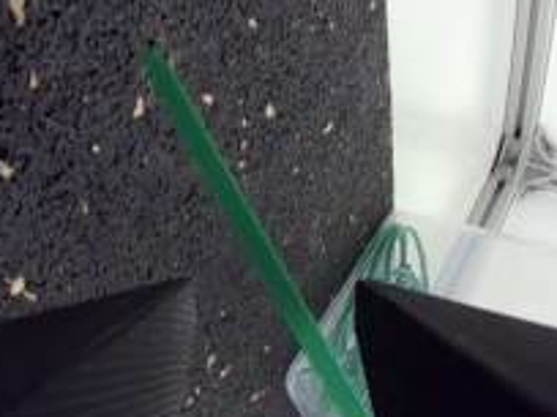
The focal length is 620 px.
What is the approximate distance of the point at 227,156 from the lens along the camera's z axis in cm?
21.1

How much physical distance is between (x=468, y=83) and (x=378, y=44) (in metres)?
0.269

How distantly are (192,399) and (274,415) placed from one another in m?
0.108

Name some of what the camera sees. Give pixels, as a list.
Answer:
- tie [247, 227]

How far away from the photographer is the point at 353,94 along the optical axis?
280 mm

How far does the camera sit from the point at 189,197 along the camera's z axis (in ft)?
0.656

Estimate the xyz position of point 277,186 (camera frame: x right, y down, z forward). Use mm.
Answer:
(-1, -9, 248)

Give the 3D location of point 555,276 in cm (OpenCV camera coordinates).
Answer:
(15.7, 4.2, 32.8)

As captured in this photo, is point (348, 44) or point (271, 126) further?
point (348, 44)

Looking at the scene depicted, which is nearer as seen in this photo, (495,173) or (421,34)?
(421,34)

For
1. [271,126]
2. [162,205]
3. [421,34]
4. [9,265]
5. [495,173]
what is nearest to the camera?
[9,265]

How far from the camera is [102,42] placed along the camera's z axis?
0.143m

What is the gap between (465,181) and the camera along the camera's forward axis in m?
0.664

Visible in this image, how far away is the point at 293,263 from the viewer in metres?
0.292

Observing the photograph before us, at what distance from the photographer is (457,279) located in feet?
1.131

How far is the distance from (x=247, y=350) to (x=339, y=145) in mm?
104

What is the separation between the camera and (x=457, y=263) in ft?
1.157
